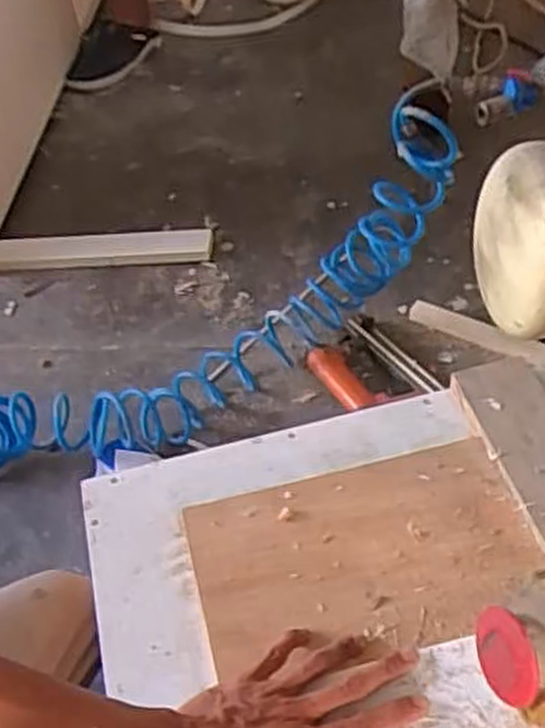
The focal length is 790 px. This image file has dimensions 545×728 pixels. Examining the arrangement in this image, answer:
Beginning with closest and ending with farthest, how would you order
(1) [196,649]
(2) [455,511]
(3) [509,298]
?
1. (1) [196,649]
2. (2) [455,511]
3. (3) [509,298]

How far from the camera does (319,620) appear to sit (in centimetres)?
59.5

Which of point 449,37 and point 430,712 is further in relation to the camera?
point 449,37

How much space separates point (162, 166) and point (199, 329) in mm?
481

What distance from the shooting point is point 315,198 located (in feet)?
4.58

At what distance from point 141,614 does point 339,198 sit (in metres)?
0.90

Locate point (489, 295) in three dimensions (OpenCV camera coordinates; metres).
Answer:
(0.279, -0.083, 1.039)

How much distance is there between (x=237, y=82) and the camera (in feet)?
5.71

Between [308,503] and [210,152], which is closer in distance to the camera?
[308,503]

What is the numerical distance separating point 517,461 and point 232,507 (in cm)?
25.0

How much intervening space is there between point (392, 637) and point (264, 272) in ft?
2.62

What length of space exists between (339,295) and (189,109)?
720 mm

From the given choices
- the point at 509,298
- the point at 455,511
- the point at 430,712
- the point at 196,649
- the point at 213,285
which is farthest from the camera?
the point at 213,285

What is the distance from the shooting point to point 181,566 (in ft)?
2.14

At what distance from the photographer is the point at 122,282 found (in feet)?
4.29

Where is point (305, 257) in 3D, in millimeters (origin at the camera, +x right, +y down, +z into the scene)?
(52, -160, 1281)

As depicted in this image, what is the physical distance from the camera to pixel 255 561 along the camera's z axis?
641 mm

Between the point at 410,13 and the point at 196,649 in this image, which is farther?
the point at 410,13

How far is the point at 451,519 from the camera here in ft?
2.13

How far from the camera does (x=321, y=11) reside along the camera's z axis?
183.6 centimetres

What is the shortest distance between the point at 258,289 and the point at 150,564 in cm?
68.1

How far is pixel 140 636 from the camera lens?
0.61 metres

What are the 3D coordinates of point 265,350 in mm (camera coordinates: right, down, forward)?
(-9, -16, 1163)
